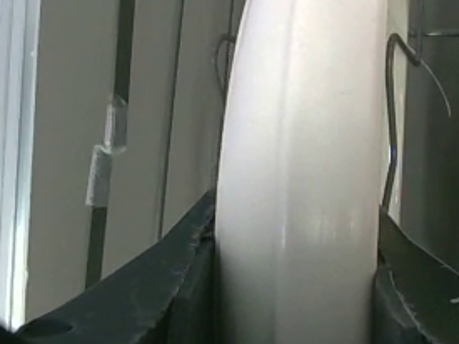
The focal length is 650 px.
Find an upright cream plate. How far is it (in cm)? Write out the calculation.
Position in the image: (317, 52)
Edges: (217, 177), (383, 190)
Apparent span = sqrt((383 - 217)**2 + (190 - 177)**2) = 167 px
Real span ~ 2.7 cm
Distance from the camera = focal length * real span / apparent span = 650 * 2.7 / 167 = 10.5 cm
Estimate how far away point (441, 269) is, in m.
0.10
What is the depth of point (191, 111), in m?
0.34
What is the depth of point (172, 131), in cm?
34.2
